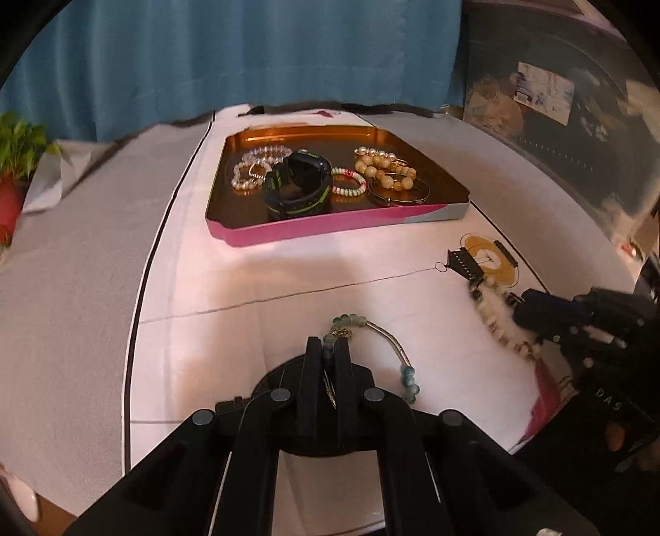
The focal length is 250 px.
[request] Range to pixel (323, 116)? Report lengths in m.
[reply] Its depth is about 0.456 m.
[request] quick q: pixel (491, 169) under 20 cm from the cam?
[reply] No.
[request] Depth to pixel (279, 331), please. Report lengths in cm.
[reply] I'd estimate 13.7 cm.
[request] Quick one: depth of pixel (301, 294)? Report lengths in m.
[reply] I'd say 0.154 m.
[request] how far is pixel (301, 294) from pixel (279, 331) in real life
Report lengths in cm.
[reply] The distance is about 2.8 cm.
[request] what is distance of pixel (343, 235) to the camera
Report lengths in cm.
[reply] Around 19.1 cm.
